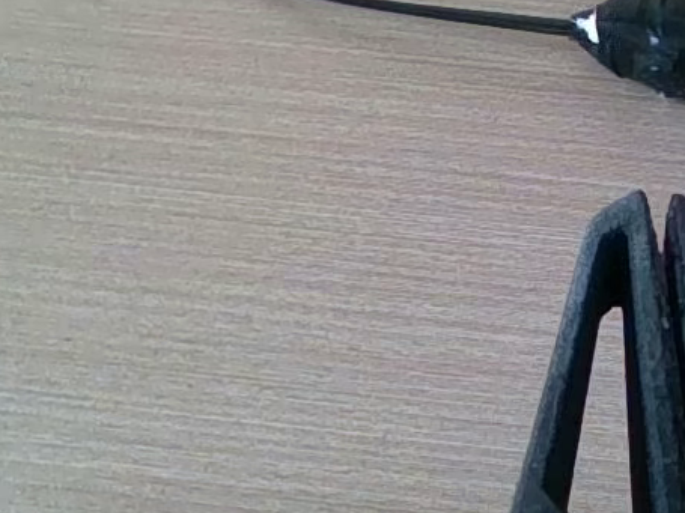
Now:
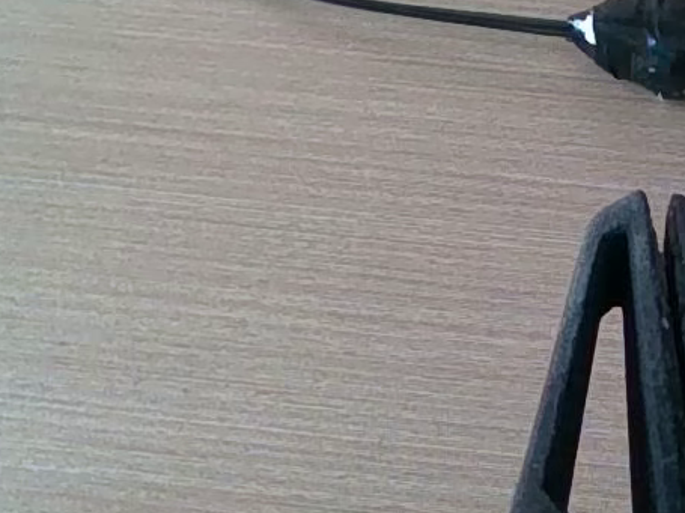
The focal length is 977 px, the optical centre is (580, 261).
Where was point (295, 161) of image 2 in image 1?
[300, 159]
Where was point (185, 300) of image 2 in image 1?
[190, 296]
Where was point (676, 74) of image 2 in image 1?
[679, 73]
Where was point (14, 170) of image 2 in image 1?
[20, 167]
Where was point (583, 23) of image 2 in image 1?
[586, 22]
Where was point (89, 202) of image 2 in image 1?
[95, 199]
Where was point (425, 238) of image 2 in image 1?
[428, 235]
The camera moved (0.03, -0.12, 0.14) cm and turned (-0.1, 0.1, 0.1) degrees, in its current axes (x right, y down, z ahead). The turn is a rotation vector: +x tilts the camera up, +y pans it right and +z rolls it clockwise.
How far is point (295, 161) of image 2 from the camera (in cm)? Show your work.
Match in image 1: (300, 159)
Lens distortion: small
With the camera's turn undone = (300, 159) rotated by (0.1, -0.1, -0.1) degrees = (298, 158)
Disparity in x = 298 - 295 = 3 px, too small to triangulate
Depth ≈ 26.2 cm
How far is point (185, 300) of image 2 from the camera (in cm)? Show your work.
Match in image 1: (190, 296)
Lens distortion: small
With the camera's turn undone = (190, 296) rotated by (0.1, -0.1, -0.1) degrees = (188, 295)
Disparity in y = 295 - 300 = -5 px, too small to triangulate
Depth ≈ 24.3 cm
